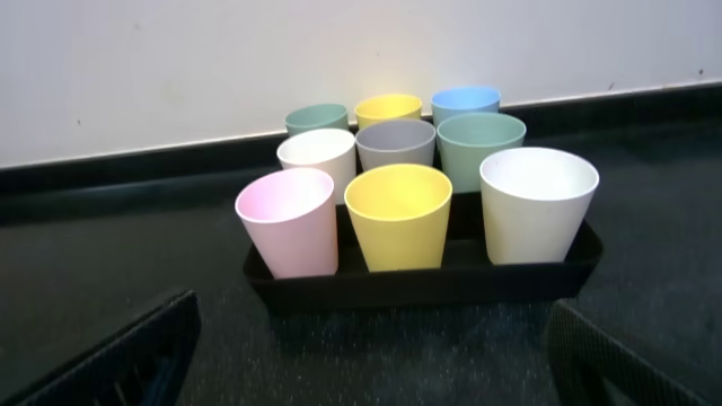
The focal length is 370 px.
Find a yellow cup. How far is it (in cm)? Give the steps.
Position in the image: (397, 197)
Opposite edges: (396, 165), (402, 268)
Apparent size = √((402 - 396)² + (268 - 165)²) = 103 px
Real size ≈ 8.0 cm
Depth = focal length × real size / apparent size = 370 × 8.0 / 103 = 28.7 cm
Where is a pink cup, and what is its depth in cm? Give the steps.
Position in the image: (284, 203)
Opposite edges: (283, 170), (290, 277)
Apparent size = √((290 - 283)² + (277 - 170)²) = 107 px
Real size ≈ 8.4 cm
Depth = focal length × real size / apparent size = 370 × 8.4 / 107 = 29.0 cm
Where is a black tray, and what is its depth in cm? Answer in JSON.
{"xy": [469, 281], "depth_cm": 26.1}
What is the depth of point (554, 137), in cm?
46.5
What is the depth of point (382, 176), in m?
0.29
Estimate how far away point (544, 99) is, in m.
0.46
